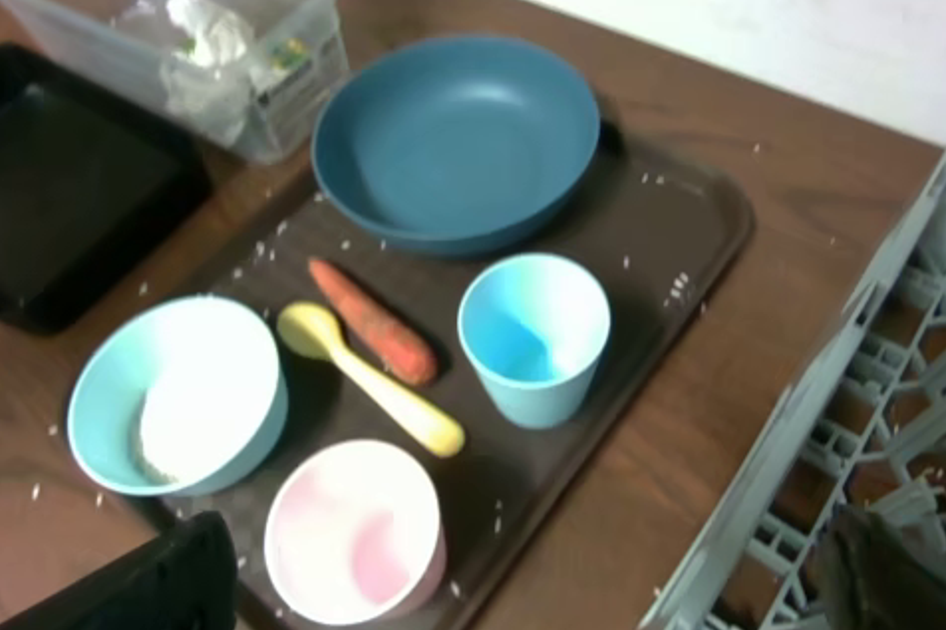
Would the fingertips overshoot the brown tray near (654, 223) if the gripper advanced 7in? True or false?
false
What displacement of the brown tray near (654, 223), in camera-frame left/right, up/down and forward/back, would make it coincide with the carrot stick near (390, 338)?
left: 6.8in, then down: 3.1in, then back: 2.4in
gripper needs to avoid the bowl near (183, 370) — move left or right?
right
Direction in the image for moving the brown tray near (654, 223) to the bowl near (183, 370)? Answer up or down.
down
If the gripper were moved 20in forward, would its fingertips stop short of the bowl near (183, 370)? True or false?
false
